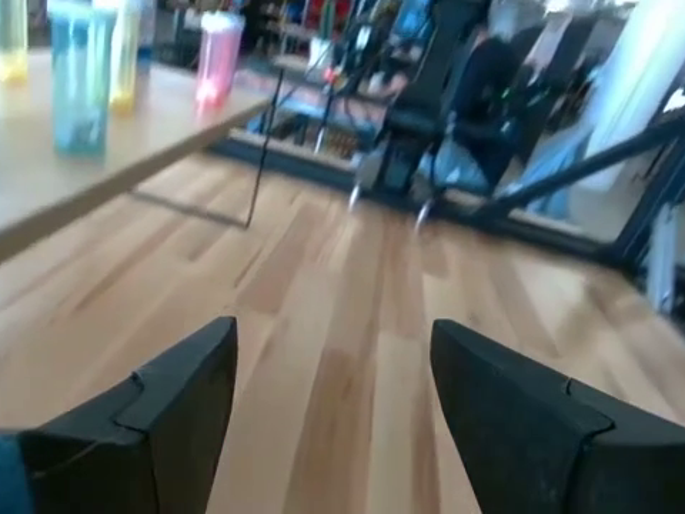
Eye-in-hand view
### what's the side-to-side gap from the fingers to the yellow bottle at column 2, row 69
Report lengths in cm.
With respect to the gripper tips, the lateral displacement of the yellow bottle at column 2, row 69 is 20.3 cm left.

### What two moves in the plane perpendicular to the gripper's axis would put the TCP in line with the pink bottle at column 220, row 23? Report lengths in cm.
To line the gripper up with the pink bottle at column 220, row 23 in its own frame, it should move 7.1 cm left and 10.5 cm up.

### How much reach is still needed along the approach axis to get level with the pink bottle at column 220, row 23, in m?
Counting only the direction the gripper points, the pink bottle at column 220, row 23 is ahead of the jaw tips by 0.283 m.

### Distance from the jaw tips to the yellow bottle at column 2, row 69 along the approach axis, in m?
The forward offset of the yellow bottle at column 2, row 69 from the gripper's fingertips along the tool axis is 0.219 m.

